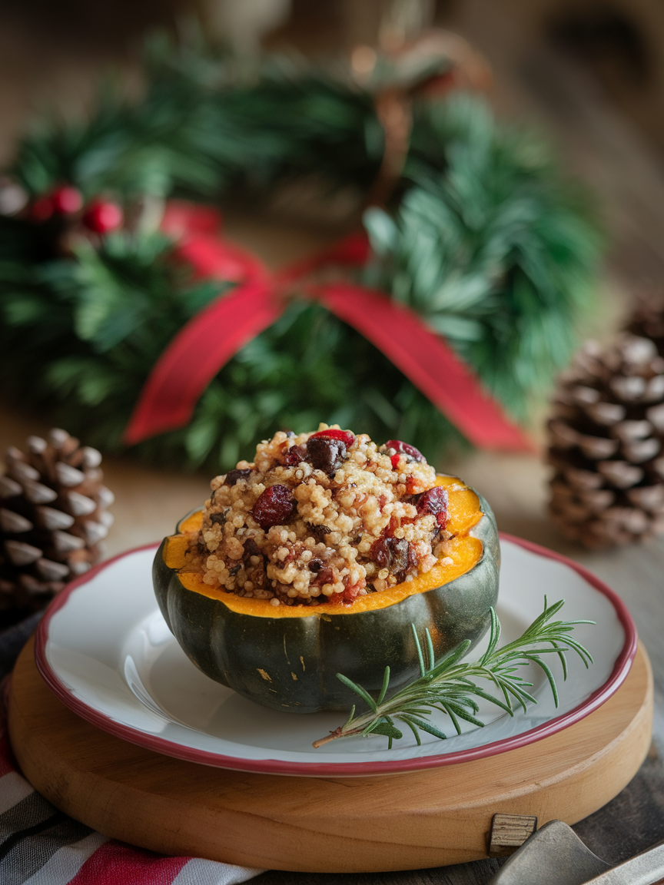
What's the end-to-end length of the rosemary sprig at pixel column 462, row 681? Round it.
roughly 0.11 metres

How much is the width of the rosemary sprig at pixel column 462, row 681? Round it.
roughly 0.04 metres

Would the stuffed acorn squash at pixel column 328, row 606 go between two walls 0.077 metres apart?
no

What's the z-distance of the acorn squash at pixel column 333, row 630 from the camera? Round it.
roughly 0.49 metres

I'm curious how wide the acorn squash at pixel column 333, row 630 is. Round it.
roughly 0.11 metres

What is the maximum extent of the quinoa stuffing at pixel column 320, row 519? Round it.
roughly 0.09 metres

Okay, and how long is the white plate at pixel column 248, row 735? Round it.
roughly 0.22 metres

